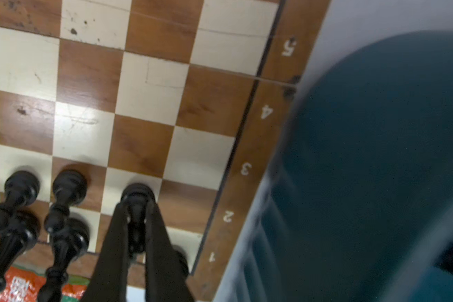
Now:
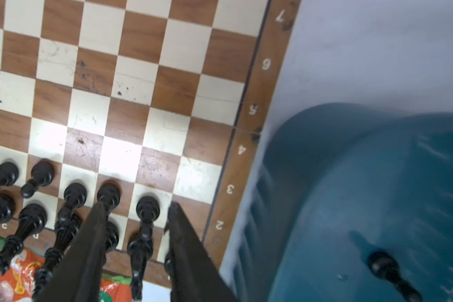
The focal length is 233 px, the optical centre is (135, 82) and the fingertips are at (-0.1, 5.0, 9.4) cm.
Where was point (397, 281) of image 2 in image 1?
out of view
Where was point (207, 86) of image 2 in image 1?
[215, 13]
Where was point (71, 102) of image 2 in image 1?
out of view
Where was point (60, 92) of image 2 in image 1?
out of view
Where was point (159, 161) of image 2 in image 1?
[142, 134]
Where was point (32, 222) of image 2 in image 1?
out of view
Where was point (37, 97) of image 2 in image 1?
out of view
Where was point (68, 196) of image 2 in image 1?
[9, 191]
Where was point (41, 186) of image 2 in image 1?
out of view
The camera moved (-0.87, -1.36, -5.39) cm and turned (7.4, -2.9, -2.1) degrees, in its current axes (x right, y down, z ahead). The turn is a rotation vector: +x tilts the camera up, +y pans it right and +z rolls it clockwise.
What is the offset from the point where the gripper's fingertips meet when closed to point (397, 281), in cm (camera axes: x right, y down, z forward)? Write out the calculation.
In image 1: out of view, so can't triangulate
Estimated depth ~ 14.1 cm
Right of the camera ~ 15.8 cm
Down from the camera ~ 11.3 cm
Offset = (right, down, depth) - fingertips = (15.8, 11.3, 14.1) - (-0.1, 5.0, 9.4) = (15.9, 6.3, 4.7) cm
Would the fingertips close on that exact spot? no
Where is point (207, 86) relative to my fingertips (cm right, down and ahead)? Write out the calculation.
In image 1: (215, 13)
Lens distortion: small
With the camera's turn undone = (215, 13) rotated by (-7.4, 2.9, 2.1) degrees = (228, 47)
Parallax in y = 47 - 86 = -39 px
Pixels from centre = 47 - 82 = -35 px
Depth = (focal length * move down - pixels from centre * move ahead) / parallax = (233 * (-1.36) - (-35) * (-5.39)) / (-39) = (-316.88 - 188.65) / (-39) = -505.53 / (-39) = 13.0 cm
Right of the camera = (x - centre x) * depth / focal length = (207 - 135) * 13.0 / 233 = 4.0 cm
Down from the camera = (y - centre y) * depth / focal length = (86 - 82) * 13.0 / 233 = 0.2 cm
Offset = (right, down, depth) - fingertips = (4.0, 0.2, 13.0) - (-0.1, 5.0, 9.4) = (4.1, -4.8, 3.6) cm
Would the fingertips close on that exact spot? no
